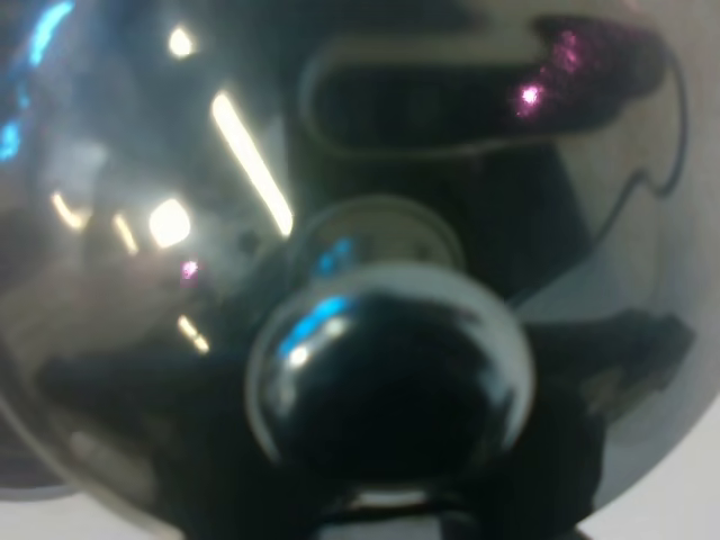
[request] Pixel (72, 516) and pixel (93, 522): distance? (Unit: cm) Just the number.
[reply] 0.7
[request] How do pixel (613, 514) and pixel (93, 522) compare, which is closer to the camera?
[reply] pixel (93, 522)
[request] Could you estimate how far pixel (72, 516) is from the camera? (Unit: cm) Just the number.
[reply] 20.9
